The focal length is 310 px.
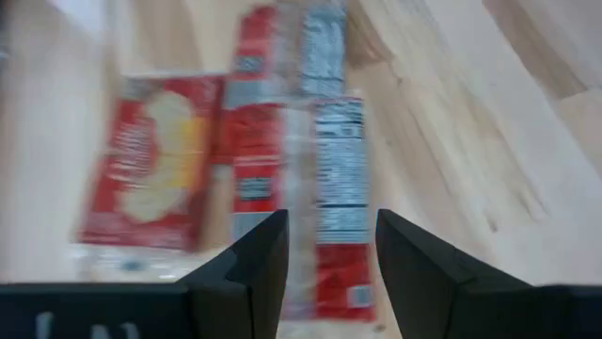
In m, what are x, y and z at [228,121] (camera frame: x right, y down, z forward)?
(-0.064, -0.044, 0.265)

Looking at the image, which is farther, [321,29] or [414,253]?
[321,29]

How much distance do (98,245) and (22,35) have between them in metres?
0.31

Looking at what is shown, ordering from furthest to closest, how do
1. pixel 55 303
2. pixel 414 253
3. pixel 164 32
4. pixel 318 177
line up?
1. pixel 164 32
2. pixel 318 177
3. pixel 414 253
4. pixel 55 303

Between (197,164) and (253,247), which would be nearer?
(253,247)

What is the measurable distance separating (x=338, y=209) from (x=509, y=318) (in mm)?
169

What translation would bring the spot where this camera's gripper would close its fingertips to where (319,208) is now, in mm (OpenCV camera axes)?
(2, 8, 107)

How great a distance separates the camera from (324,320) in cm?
20.1

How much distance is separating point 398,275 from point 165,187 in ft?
0.73

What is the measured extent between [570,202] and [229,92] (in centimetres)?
27.5

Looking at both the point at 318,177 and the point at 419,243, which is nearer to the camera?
the point at 419,243

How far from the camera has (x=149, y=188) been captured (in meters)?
0.26

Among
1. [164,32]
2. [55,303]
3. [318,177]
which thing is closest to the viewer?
[55,303]

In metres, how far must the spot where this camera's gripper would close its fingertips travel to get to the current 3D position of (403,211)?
0.12

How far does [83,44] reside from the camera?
0.35 metres

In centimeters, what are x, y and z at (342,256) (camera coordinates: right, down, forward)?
(2.8, 5.8, 20.7)

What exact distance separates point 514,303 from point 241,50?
0.997 feet

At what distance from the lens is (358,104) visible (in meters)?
0.24

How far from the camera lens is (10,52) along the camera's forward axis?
0.36 metres

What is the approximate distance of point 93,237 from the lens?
0.25 meters

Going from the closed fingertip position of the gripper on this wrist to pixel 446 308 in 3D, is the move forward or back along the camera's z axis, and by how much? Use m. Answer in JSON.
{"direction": "back", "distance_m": 0.048}

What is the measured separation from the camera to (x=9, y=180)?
0.29 m

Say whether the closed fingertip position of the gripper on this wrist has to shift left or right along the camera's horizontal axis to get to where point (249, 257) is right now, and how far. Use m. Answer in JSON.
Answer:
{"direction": "left", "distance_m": 0.023}

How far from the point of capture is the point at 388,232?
0.295 ft

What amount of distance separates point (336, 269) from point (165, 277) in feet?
0.42

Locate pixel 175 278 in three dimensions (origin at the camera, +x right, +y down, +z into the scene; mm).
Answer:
(-94, 80, 225)

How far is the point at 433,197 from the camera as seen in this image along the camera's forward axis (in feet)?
0.71
